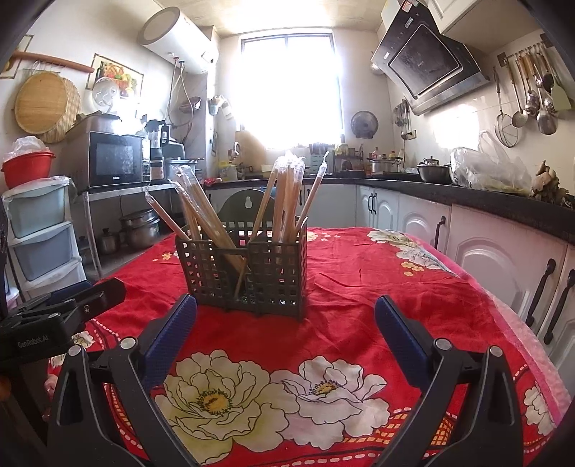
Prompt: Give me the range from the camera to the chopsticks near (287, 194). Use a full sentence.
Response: Along the camera's viewing axis, the chopsticks near (287, 194) is 0.219 metres out.

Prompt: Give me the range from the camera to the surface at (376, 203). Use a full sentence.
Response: Along the camera's viewing axis, the surface at (376, 203) is 1.209 metres out.

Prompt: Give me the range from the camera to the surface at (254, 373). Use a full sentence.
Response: Along the camera's viewing axis, the surface at (254, 373) is 0.185 metres out.

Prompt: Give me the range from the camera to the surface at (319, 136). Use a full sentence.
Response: Along the camera's viewing axis, the surface at (319, 136) is 2.164 metres out.

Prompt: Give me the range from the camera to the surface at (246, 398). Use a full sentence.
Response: Along the camera's viewing axis, the surface at (246, 398) is 0.155 metres out.

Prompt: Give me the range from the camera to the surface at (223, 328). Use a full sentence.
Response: Along the camera's viewing axis, the surface at (223, 328) is 0.254 metres out.

